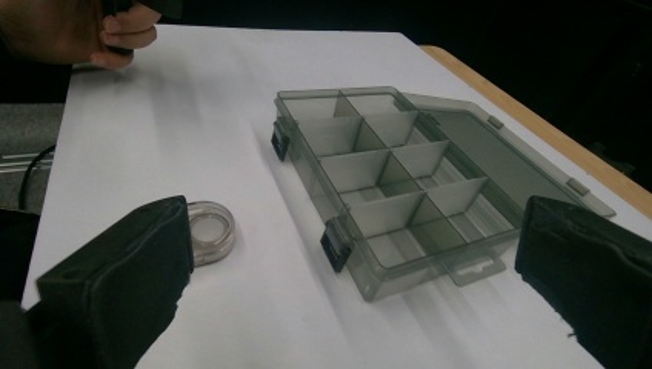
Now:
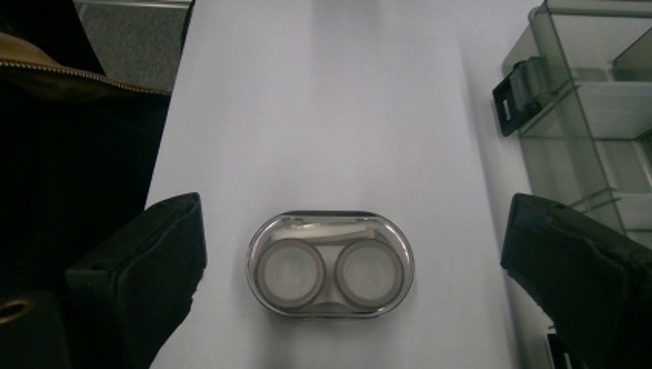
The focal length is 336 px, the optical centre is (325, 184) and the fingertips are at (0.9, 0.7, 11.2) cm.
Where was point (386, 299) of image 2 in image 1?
[219, 239]
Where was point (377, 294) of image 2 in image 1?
[213, 238]
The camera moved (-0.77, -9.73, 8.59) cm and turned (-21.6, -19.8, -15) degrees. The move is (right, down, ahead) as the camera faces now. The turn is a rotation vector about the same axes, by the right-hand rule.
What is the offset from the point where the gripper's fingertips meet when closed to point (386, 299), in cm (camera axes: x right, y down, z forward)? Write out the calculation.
Match in image 1: (219, 239)
Lens distortion: small
Corrected for the turn = (219, 239) rotated by (21.6, 19.8, 15) degrees = (344, 98)
Parallax in y = 98 - 299 = -201 px
Pixels from centre = 98 - 184 = -86 px
Depth = (focal length × move down - pixels from centre × move ahead) / parallax = (336 × (-9.73) - (-86) × 8.59) / (-201) = (-3269.28 - (-738.74)) / (-201) = -2530.54 / (-201) = 12.6 cm
Right of the camera = (x - centre x) × depth / focal length = (386 - 325) × 12.6 / 336 = 2.3 cm
Down from the camera = (y - centre y) × depth / focal length = (299 - 184) × 12.6 / 336 = 4.3 cm
From the fingertips = (right, down, depth) - fingertips = (2.3, 4.3, 12.6) - (0.9, 0.7, 11.2) = (1.4, 3.6, 1.4) cm
Would closing now pinch that exact spot? no
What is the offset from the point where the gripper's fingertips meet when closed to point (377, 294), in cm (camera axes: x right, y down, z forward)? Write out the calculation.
Match in image 1: (213, 238)
Lens distortion: small
Corrected for the turn = (213, 238) rotated by (21.6, 19.8, 15) degrees = (339, 95)
Parallax in y = 95 - 294 = -199 px
Pixels from centre = 95 - 184 = -89 px
Depth = (focal length × move down - pixels from centre × move ahead) / parallax = (336 × (-9.73) - (-89) × 8.59) / (-199) = (-3269.28 - (-764.51)) / (-199) = -2504.77 / (-199) = 12.6 cm
Right of the camera = (x - centre x) × depth / focal length = (377 - 325) × 12.6 / 336 = 1.9 cm
Down from the camera = (y - centre y) × depth / focal length = (294 - 184) × 12.6 / 336 = 4.1 cm
From the fingertips = (right, down, depth) - fingertips = (1.9, 4.1, 12.6) - (0.9, 0.7, 11.2) = (1.0, 3.4, 1.4) cm
Would closing now pinch that exact spot? no
